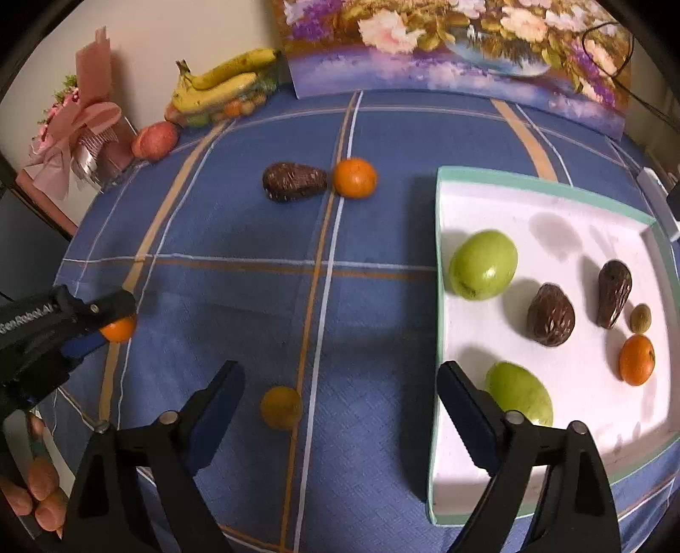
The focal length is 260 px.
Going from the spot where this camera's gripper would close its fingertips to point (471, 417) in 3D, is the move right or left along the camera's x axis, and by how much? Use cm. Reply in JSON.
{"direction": "right", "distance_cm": 4.4}

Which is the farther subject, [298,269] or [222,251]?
[222,251]

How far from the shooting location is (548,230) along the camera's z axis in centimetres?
15.8

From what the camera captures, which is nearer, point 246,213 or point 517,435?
point 517,435

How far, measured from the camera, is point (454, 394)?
0.09m

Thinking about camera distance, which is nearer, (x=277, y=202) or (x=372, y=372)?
(x=372, y=372)

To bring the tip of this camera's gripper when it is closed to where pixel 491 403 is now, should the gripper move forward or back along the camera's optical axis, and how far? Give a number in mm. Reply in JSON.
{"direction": "back", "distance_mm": 57}

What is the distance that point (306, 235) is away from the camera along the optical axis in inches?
7.77

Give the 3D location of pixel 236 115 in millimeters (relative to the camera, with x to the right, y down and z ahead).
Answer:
(-164, -283, 325)

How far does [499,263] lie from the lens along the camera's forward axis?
0.12 meters

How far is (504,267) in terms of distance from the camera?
0.12 m

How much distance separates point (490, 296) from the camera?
13.1cm

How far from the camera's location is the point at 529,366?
0.414ft

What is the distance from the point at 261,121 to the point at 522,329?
0.38 m

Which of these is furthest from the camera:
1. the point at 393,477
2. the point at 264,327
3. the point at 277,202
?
the point at 277,202

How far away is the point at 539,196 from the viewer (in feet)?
0.52

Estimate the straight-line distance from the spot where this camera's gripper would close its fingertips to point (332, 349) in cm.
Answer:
3.0

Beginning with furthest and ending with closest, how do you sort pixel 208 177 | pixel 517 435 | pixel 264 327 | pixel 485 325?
1. pixel 208 177
2. pixel 264 327
3. pixel 485 325
4. pixel 517 435

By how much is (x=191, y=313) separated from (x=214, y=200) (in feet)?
0.41

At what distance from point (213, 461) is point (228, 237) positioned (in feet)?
0.60

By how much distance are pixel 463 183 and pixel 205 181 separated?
0.901ft

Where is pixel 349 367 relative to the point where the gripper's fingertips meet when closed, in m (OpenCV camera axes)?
(0.005, 0.009, 0.023)

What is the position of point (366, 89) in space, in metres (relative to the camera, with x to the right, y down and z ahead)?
(0.039, -0.287, 0.286)

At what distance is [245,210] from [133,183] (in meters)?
0.33

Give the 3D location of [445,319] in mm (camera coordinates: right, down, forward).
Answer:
(66, 17, 151)

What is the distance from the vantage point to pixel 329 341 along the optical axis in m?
0.16

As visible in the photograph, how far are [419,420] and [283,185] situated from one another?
19.6 cm
